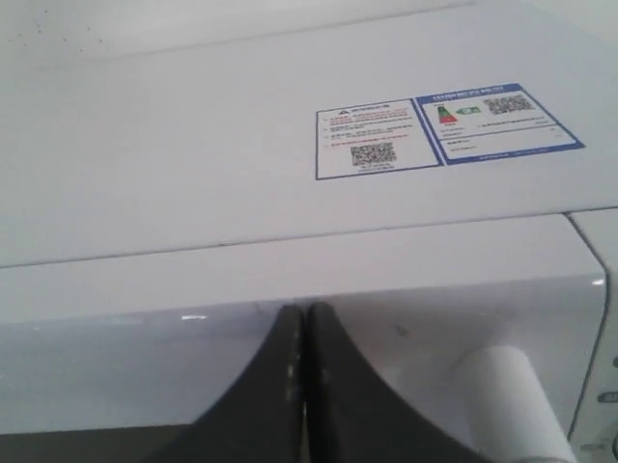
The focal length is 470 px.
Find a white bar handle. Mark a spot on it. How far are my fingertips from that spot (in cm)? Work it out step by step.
Where the fingertips would meet: pixel (305, 338), depth ≈ 12.0 cm
White bar handle: pixel (502, 387), depth ≈ 11.5 cm
Forward = object depth − fingertip depth = 11.5 − 12.0 = -0.5 cm
Right of the fingertips ≈ 4.7 cm
Down from the fingertips ≈ 1.0 cm
Distance = √(forward² + right² + down²) = √((-0.5)² + 4.7² + 1.0²) = 4.8 cm
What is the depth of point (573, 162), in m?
0.155
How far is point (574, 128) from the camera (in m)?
0.173
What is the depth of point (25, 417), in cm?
14.8
